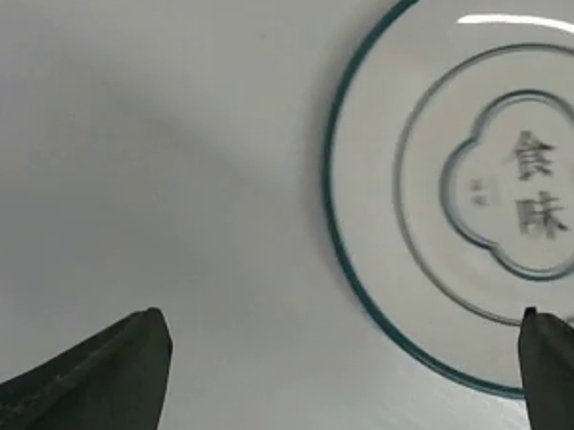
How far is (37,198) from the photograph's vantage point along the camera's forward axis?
1.050 ft

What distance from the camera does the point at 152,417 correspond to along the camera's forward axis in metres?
0.148

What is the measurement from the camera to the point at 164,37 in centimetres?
32.0

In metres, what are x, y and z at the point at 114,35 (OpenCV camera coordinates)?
(-0.070, -0.074, 0.322)

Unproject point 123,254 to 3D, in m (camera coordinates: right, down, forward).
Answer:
(-0.066, 0.016, 0.317)

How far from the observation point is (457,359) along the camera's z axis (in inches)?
12.01

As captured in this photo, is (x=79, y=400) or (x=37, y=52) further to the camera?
(x=37, y=52)

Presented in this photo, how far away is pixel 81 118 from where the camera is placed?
321 millimetres

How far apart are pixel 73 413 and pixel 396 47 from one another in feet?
0.785

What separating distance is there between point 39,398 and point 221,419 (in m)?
0.216

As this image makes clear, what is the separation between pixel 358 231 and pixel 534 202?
0.246 feet

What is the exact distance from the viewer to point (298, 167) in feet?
1.031

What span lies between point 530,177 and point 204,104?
0.456 ft

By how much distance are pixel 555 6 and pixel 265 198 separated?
0.147 metres

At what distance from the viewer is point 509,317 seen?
30.4cm

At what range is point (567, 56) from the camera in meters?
0.308

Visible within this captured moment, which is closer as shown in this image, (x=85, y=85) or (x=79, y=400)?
(x=79, y=400)

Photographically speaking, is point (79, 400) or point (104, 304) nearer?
point (79, 400)

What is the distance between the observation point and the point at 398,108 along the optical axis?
311 millimetres

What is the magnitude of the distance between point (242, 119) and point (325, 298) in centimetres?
8.1

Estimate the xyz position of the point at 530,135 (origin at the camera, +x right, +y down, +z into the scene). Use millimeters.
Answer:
(102, -33, 307)
